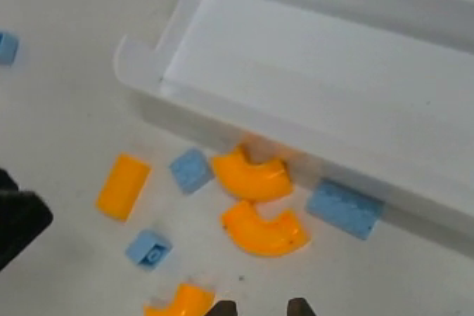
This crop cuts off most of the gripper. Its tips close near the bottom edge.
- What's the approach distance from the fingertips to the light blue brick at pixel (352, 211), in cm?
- Along the tool axis, the light blue brick at pixel (352, 211) sits beyond the tool tip by 8.7cm.
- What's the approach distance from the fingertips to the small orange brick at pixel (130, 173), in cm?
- Along the tool axis, the small orange brick at pixel (130, 173) sits beyond the tool tip by 13.0cm.
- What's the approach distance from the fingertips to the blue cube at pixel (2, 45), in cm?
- Along the tool axis, the blue cube at pixel (2, 45) sits beyond the tool tip by 22.6cm.
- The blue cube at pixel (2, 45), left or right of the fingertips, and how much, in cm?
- Measured sideways from the fingers, the position of the blue cube at pixel (2, 45) is 16.3cm to the left.
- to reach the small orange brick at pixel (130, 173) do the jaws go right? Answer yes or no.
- No.
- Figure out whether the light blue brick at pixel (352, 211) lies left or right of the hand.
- To bring the tool in line with the light blue brick at pixel (352, 211), nudge it right.
